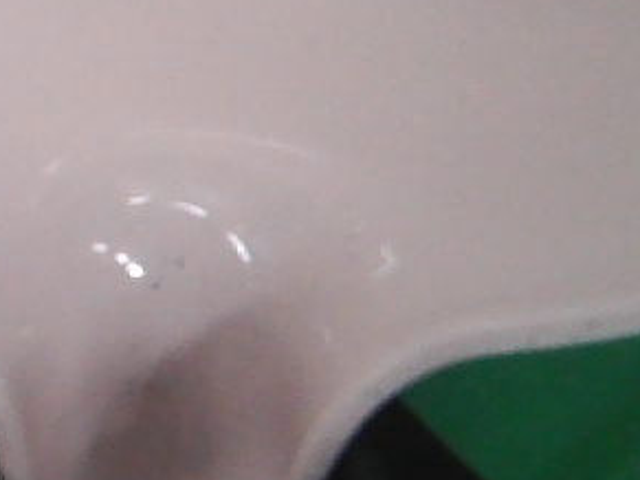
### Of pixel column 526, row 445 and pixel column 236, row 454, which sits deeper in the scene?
Pixel column 526, row 445 is farther.

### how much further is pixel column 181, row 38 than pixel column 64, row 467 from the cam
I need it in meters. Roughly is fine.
Estimated 0.02 m.

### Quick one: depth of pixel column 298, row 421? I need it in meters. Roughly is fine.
I'd say 0.10 m.

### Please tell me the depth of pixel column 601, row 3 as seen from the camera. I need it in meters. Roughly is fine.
That's 0.12 m.

